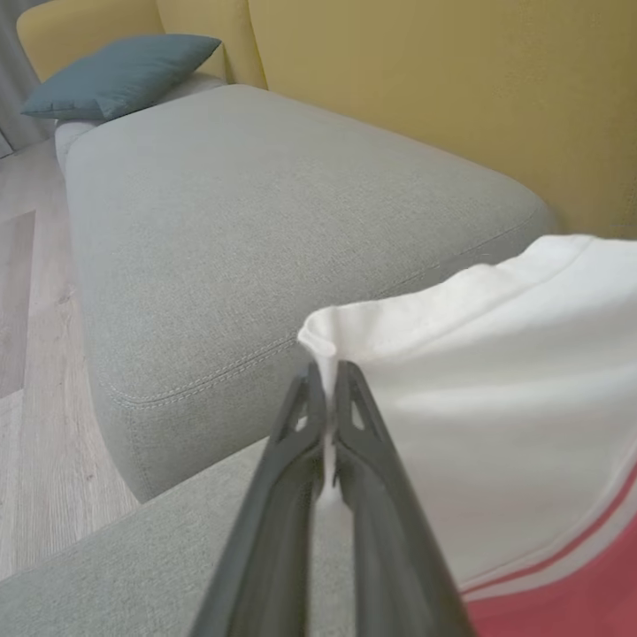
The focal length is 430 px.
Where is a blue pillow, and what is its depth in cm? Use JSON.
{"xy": [122, 76], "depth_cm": 117.8}
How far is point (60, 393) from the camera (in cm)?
90.6
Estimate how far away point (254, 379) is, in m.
0.390
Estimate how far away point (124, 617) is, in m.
0.211
